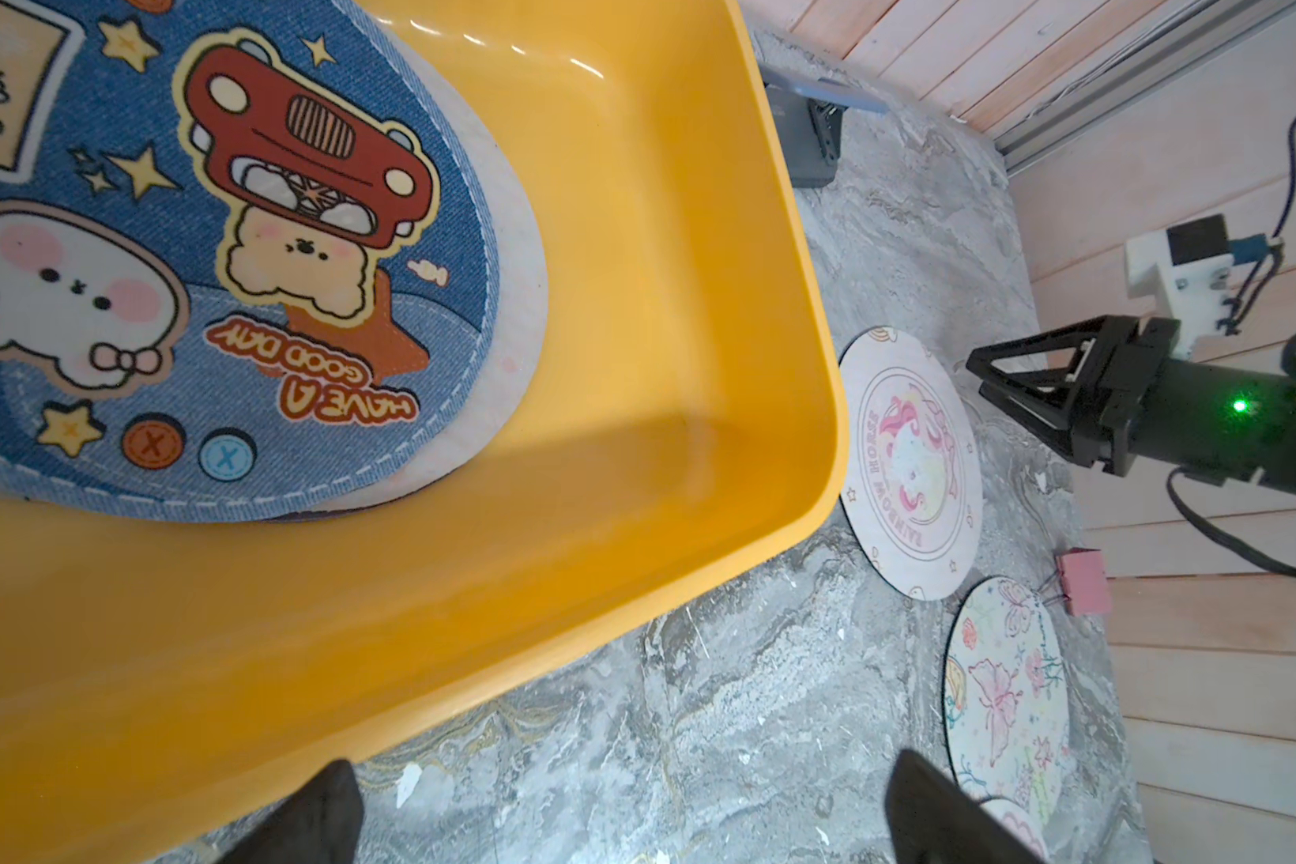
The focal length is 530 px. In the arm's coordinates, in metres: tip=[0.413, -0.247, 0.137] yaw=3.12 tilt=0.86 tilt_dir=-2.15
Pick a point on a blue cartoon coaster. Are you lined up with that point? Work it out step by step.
Blue cartoon coaster: pixel (125, 276)
Spot straight below the gripper: (465, 691)
Error right in the picture ≈ -0.103 m
Error up in the picture ≈ 0.111 m
Picture right, in the arm's axes = (cos(yaw), sin(yaw)) = (cos(3.12), sin(3.12)) = (-1.000, 0.022)
Picture up, in the arm's axes = (-sin(yaw), cos(yaw)) = (-0.022, -1.000)
Move = error right × picture right + error up × picture up = -0.103 × (-1.000, 0.022) + 0.111 × (-0.022, -1.000) = (0.101, -0.113) m
New position = tip + move = (0.413, -0.247) + (0.101, -0.113) = (0.514, -0.360) m
Length of the move = √(0.101² + (-0.113)²) = 0.152 m
Lined up (within 0.02 m)? 0.152 ≥ 0.02, so no
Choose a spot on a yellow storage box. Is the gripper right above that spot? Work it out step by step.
Yellow storage box: pixel (619, 497)
Spot straight below the gripper: (465, 691)
Error right in the picture ≈ 0.064 m
Error up in the picture ≈ 0.070 m
Picture right, in the arm's axes = (cos(yaw), sin(yaw)) = (cos(3.12), sin(3.12)) = (-1.000, 0.022)
Picture up, in the arm's axes = (-sin(yaw), cos(yaw)) = (-0.022, -1.000)
Move = error right × picture right + error up × picture up = 0.064 × (-1.000, 0.022) + 0.070 × (-0.022, -1.000) = (-0.066, -0.069) m
New position = tip + move = (0.413, -0.247) + (-0.066, -0.069) = (0.347, -0.316) m
Length of the move = √((-0.066)² + (-0.069)²) = 0.095 m
Lined up (within 0.02 m)? 0.095 ≥ 0.02, so no
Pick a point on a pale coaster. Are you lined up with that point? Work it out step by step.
Pale coaster: pixel (524, 319)
Spot straight below the gripper: (465, 691)
Error right in the picture ≈ 0.015 m
Error up in the picture ≈ 0.134 m
Picture right, in the arm's axes = (cos(yaw), sin(yaw)) = (cos(3.12), sin(3.12)) = (-1.000, 0.022)
Picture up, in the arm's axes = (-sin(yaw), cos(yaw)) = (-0.022, -1.000)
Move = error right × picture right + error up × picture up = 0.015 × (-1.000, 0.022) + 0.134 × (-0.022, -1.000) = (-0.018, -0.134) m
New position = tip + move = (0.413, -0.247) + (-0.018, -0.134) = (0.395, -0.381) m
Length of the move = √((-0.018)² + (-0.134)²) = 0.135 m
Lined up (within 0.02 m)? 0.135 ≥ 0.02, so no
